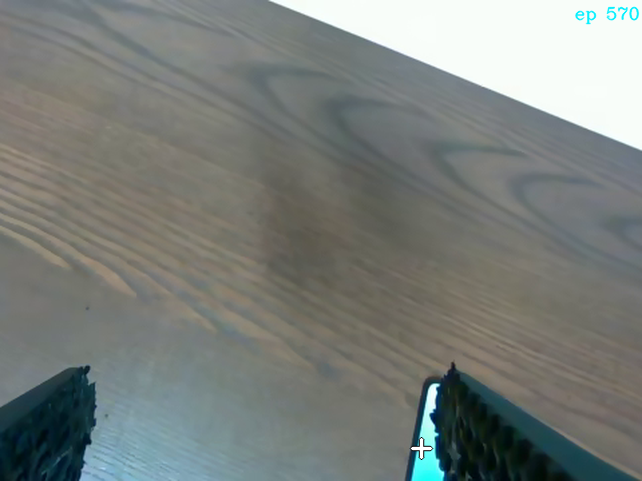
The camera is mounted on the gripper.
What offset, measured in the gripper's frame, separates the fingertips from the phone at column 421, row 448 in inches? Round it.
right by 5, down by 9, forward by 7

